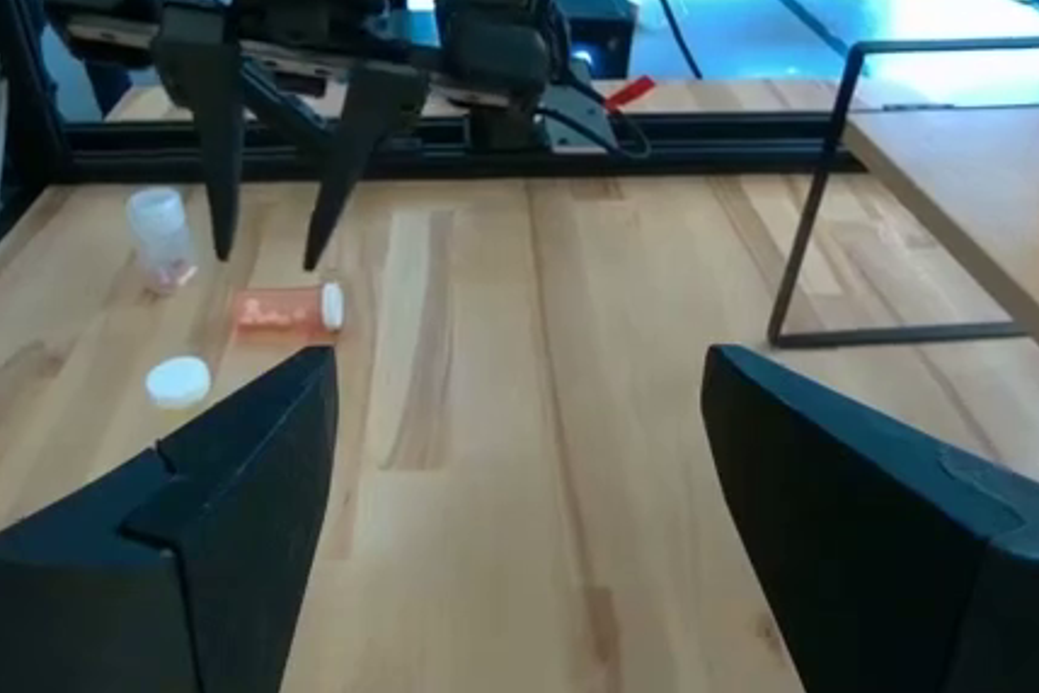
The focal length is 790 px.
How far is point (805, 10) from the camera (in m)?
3.315
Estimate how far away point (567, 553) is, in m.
0.341
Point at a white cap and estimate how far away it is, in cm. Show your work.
Pixel: (182, 379)
Endpoints: (146, 382), (209, 382)
Apparent size = 209 - 146 = 63 px
Real size ≈ 2.8 cm
Depth = focal length * real size / apparent size = 790 * 2.8 / 63 = 35.1 cm
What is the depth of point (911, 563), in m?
0.065
